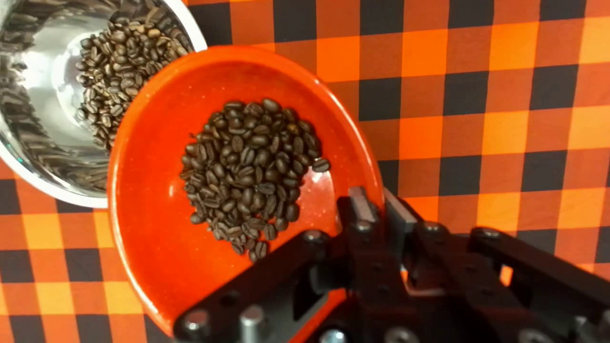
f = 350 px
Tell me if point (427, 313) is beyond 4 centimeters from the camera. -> Yes.
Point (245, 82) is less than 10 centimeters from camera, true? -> No.
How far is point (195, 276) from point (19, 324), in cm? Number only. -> 35.6
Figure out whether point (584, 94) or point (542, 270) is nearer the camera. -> point (542, 270)
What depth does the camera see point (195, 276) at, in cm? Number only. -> 20.9
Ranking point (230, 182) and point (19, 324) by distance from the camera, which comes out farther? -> point (19, 324)
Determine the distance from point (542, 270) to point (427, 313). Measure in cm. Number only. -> 4.3
